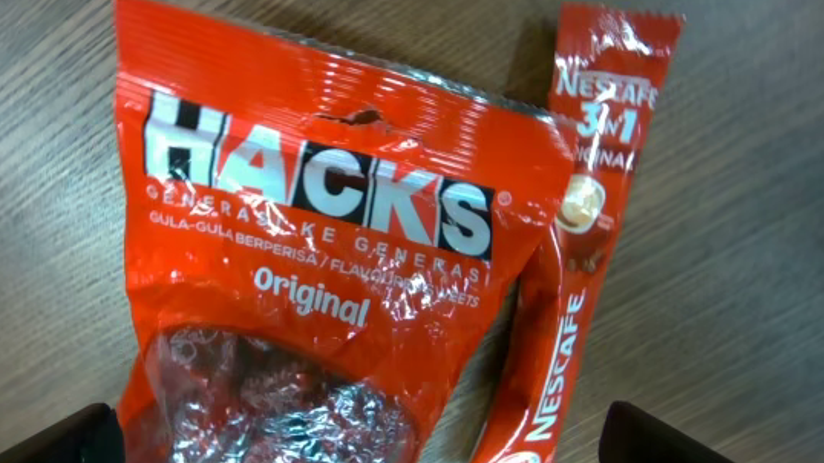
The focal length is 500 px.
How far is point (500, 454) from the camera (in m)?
0.152
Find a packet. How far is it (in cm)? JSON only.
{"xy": [336, 227], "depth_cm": 11.7}
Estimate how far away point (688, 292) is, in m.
0.160
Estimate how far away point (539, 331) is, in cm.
14.3
